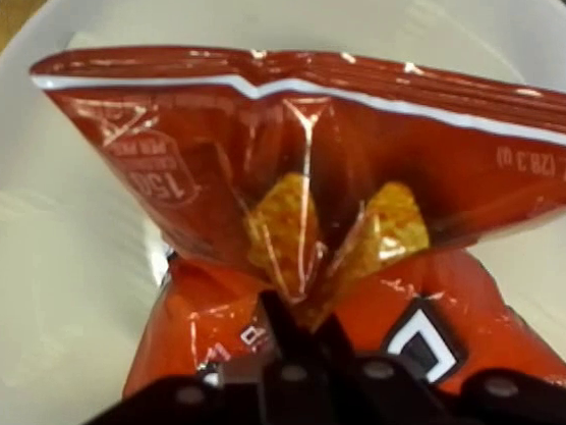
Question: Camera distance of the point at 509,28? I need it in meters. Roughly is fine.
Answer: 0.21 m

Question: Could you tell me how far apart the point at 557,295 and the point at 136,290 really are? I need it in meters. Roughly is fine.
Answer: 0.14 m

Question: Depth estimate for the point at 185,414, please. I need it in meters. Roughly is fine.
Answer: 0.11 m

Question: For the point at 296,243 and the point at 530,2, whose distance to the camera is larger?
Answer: The point at 530,2

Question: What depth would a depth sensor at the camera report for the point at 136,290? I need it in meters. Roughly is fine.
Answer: 0.27 m

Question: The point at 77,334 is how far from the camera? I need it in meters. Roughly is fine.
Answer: 0.24 m

